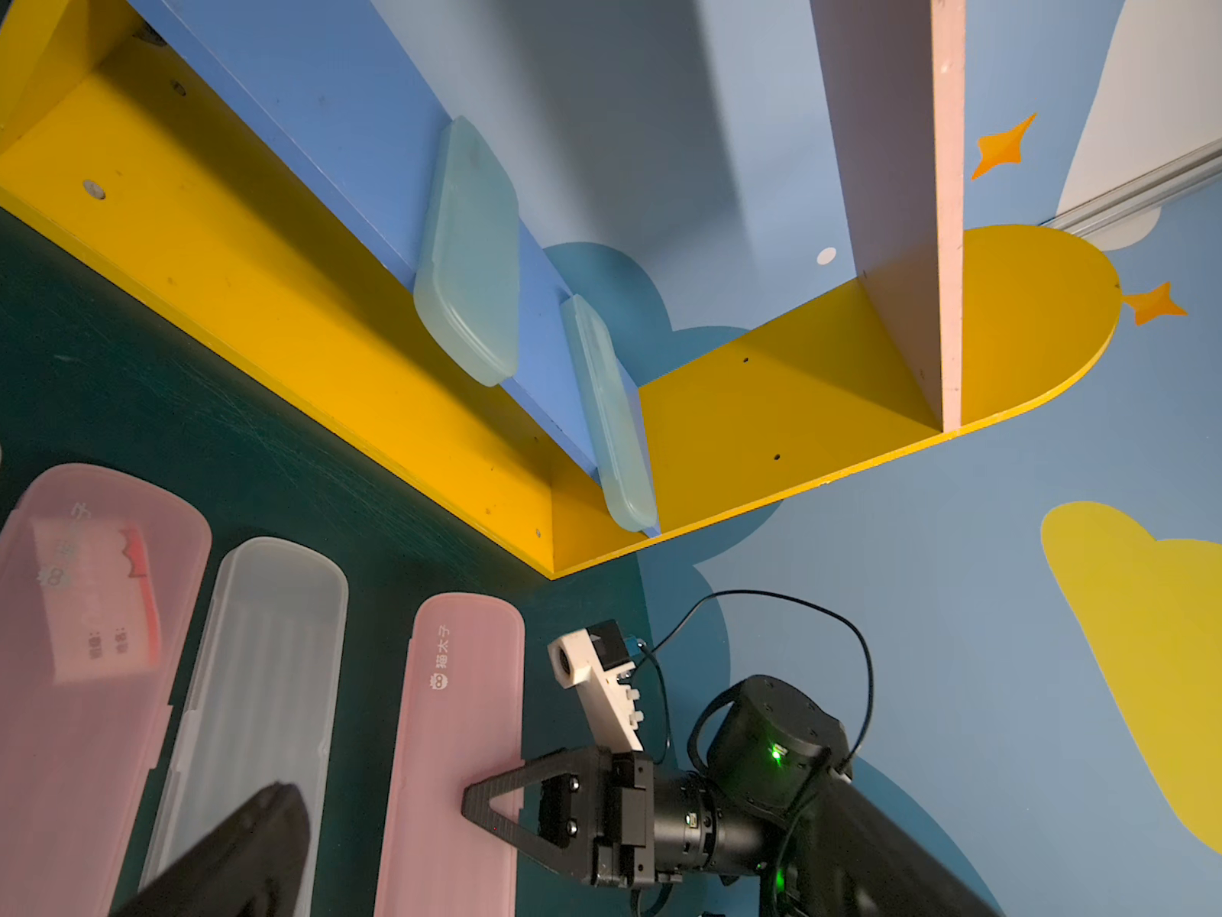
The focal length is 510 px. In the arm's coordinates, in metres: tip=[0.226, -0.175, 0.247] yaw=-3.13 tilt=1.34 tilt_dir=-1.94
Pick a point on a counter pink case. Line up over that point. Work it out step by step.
Counter pink case: pixel (445, 873)
Where the gripper would land: (57, 862)
Offset right in the picture ≈ 0.161 m
Offset up in the picture ≈ 0.003 m
Picture right, in the arm's axes = (cos(yaw), sin(yaw)) = (cos(-3.13), sin(-3.13)) = (-1.000, -0.012)
Picture up, in the arm's axes = (-sin(yaw), cos(yaw)) = (0.012, -1.000)
Move = offset right × picture right + offset up × picture up = 0.161 × (-1.000, -0.012) + 0.003 × (0.012, -1.000) = (-0.161, -0.005) m
New position = tip + move = (0.226, -0.175) + (-0.161, -0.005) = (0.065, -0.180) m
Distance to move = √((-0.161)² + (-0.005)²) = 0.161 m
Lined up before moving (within 0.02 m)? 0.161 ≥ 0.02, so no
